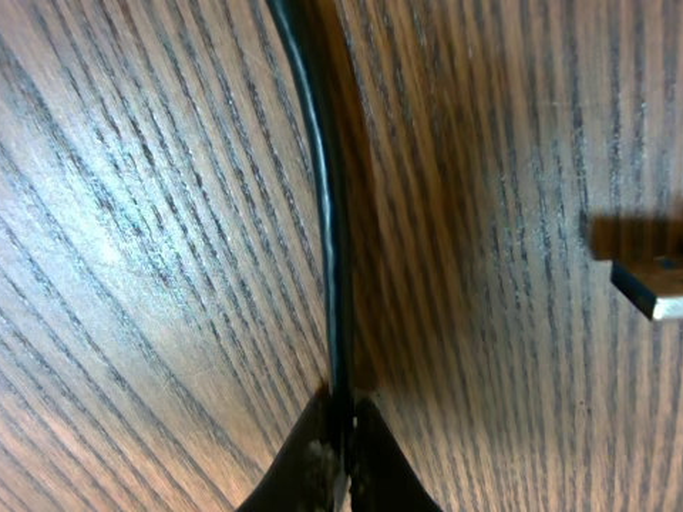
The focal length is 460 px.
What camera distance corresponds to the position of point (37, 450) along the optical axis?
107mm

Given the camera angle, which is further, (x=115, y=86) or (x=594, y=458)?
(x=594, y=458)

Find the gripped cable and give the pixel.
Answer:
(325,214)

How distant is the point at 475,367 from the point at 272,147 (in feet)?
0.178

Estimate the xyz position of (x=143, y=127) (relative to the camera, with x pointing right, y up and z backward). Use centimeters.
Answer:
(-3.0, 2.0, -7.0)

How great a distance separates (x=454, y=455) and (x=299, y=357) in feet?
0.134

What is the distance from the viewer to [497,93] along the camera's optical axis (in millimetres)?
64

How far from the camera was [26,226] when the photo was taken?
0.080 metres

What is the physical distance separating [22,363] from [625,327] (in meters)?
0.117

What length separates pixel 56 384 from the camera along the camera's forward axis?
97mm

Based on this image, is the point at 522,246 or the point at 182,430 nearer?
the point at 522,246

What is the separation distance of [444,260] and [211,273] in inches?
1.59

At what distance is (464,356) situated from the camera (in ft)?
0.281

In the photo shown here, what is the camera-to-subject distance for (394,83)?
0.065 meters

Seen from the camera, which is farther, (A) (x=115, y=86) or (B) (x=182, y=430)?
(B) (x=182, y=430)

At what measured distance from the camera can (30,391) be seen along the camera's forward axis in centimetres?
9.8

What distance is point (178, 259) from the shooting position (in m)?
0.080

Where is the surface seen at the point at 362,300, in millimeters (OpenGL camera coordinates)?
(4, -8, -82)
